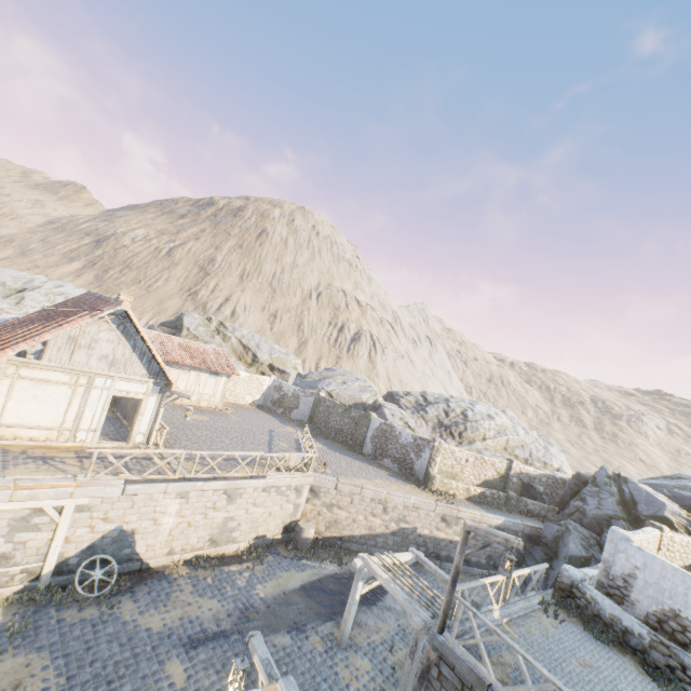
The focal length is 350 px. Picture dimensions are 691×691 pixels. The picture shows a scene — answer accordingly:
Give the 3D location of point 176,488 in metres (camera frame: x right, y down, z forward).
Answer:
(-6.46, 5.47, 13.20)

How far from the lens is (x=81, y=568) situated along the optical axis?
11.2 meters

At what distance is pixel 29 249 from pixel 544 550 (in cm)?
8634

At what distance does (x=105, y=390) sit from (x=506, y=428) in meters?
32.3

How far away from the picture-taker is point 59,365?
12.9 m

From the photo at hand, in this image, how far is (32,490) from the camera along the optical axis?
33.3 feet

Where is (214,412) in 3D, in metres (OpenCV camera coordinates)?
(-9.86, 5.07, 25.97)

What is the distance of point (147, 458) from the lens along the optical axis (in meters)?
14.6

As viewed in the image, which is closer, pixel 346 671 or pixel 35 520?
pixel 35 520

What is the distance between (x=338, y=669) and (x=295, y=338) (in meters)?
51.3

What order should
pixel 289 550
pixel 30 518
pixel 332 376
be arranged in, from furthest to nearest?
pixel 332 376
pixel 289 550
pixel 30 518

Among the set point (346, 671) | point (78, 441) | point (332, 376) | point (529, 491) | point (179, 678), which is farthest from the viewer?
point (332, 376)

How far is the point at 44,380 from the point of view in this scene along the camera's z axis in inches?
503

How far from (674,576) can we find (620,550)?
4.85 feet

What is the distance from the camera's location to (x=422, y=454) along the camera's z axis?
23734mm

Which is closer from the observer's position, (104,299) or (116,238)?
(104,299)

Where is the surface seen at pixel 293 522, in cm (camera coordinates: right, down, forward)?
(-273, 919, 1798)

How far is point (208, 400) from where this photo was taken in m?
27.1

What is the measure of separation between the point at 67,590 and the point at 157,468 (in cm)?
430

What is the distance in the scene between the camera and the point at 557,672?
9094mm

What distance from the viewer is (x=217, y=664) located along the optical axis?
33.1ft

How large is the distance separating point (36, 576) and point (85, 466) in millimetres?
3261
